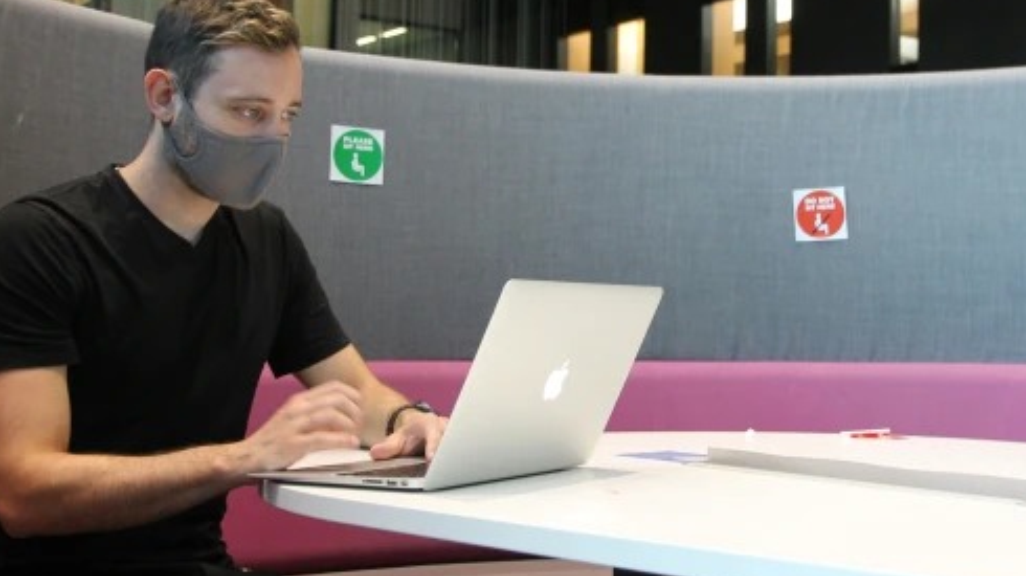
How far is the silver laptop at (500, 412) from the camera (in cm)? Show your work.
Endpoints: (262, 476), (662, 292)
Physical size ≈ 41.4 cm
Size in pixels = √((662 − 262)² + (476 − 292)²) = 440 px
Focal length ≈ 1330 px
Depth = focal length × physical size / size in pixels = 1330 × 41.4 / 440 = 125.1 cm
